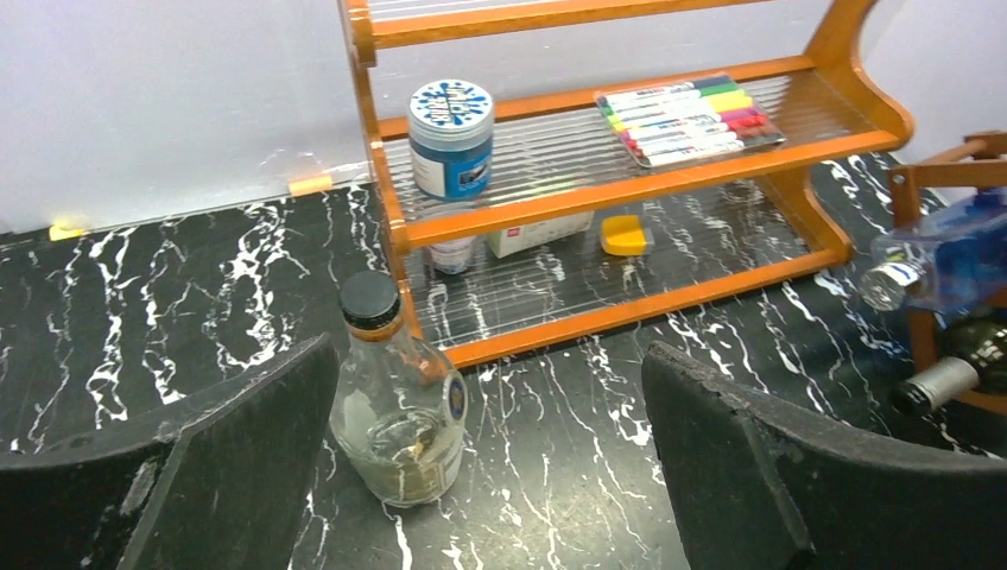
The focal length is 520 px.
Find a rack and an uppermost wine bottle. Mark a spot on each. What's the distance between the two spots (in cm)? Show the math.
Rack: pixel (564, 175), depth ~ 43.2 cm
Uppermost wine bottle: pixel (938, 272), depth ~ 38.9 cm
Offset in the image plane ~ 29.4 cm
Depth offset = 43.2 - 38.9 = 4.3 cm
Distance = sqrt(offset in the image plane**2 + depth offset**2) = sqrt(29.4**2 + 4.3**2) = 29.7 cm
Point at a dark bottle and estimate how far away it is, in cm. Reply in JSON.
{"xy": [970, 368], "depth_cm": 41.7}
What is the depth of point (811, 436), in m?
0.079
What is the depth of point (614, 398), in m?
0.485
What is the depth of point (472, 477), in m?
0.437
